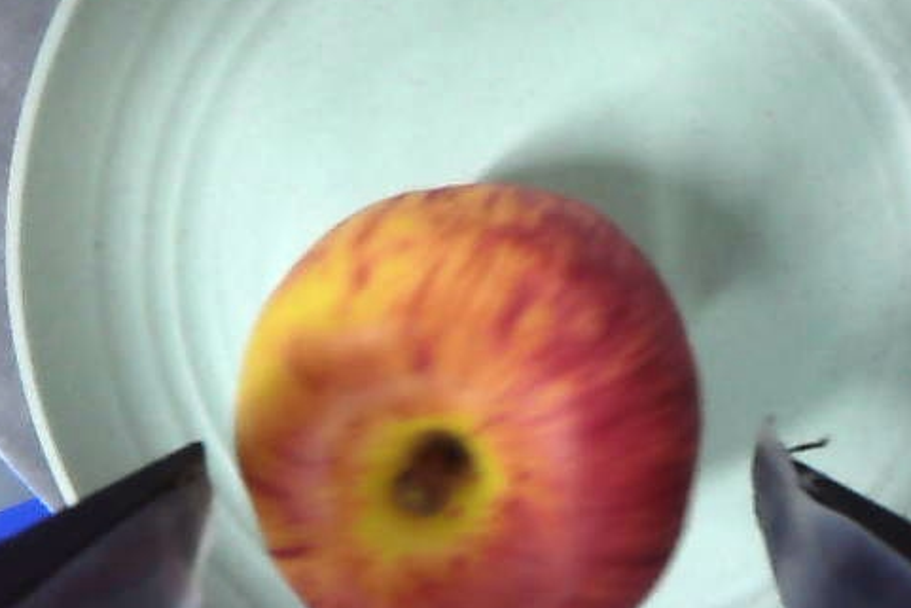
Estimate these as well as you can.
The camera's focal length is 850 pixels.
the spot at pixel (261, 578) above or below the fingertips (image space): below
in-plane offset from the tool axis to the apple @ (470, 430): 0 cm to the left, 2 cm up
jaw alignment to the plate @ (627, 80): 3 cm to the right, 5 cm up
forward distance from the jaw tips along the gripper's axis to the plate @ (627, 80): 5 cm
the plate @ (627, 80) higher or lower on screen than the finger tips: higher
